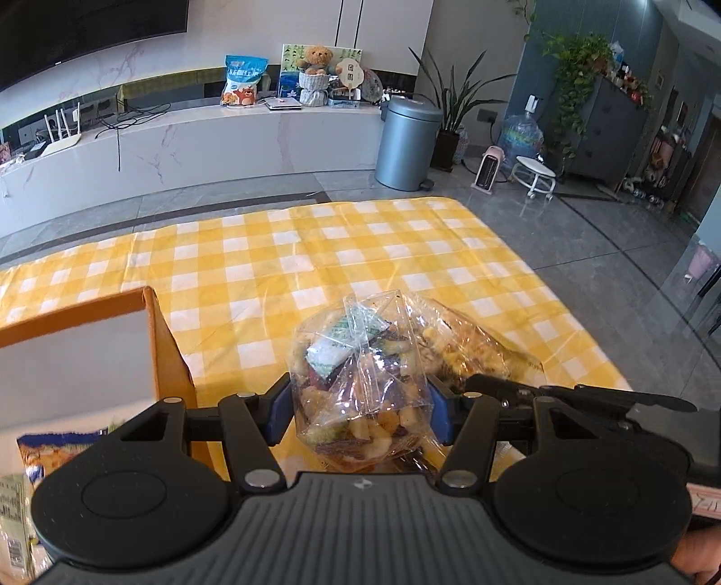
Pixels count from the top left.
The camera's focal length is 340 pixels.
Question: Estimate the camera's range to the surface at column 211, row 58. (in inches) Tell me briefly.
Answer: Measured from the camera, the surface at column 211, row 58 is 42.8 inches away.

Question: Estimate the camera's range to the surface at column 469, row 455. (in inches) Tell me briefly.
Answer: Measured from the camera, the surface at column 469, row 455 is 2.7 inches away.

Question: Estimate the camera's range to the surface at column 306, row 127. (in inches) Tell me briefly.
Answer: Measured from the camera, the surface at column 306, row 127 is 50.8 inches away.

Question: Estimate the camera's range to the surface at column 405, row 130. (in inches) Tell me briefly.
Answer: Measured from the camera, the surface at column 405, row 130 is 50.8 inches away.

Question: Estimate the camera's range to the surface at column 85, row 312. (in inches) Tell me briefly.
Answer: Measured from the camera, the surface at column 85, row 312 is 6.0 inches away.

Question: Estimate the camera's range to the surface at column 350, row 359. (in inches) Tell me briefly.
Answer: Measured from the camera, the surface at column 350, row 359 is 5.4 inches away.

